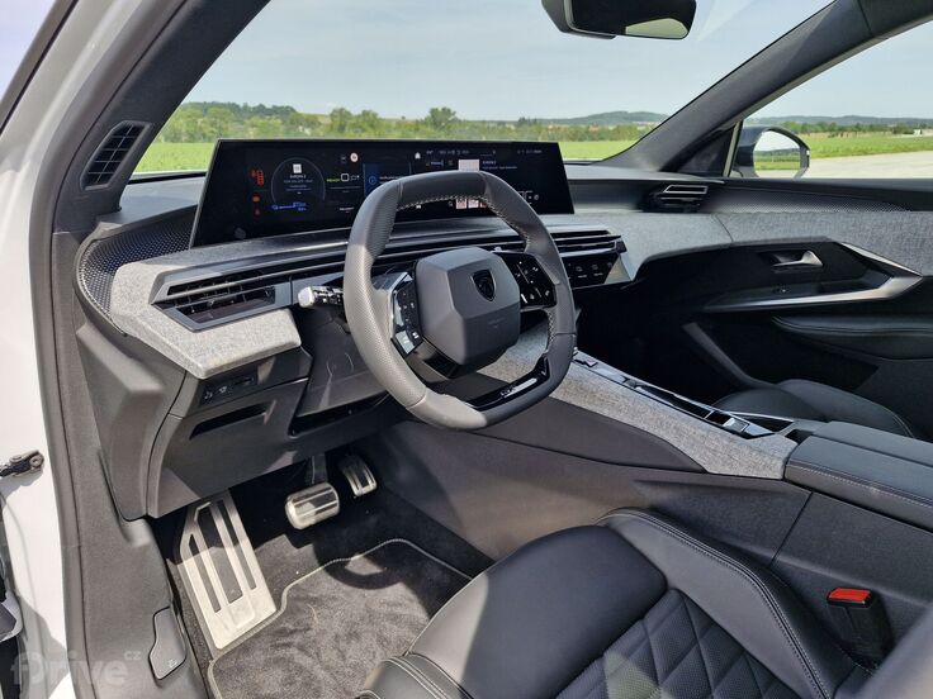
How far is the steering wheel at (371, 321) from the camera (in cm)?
78.1
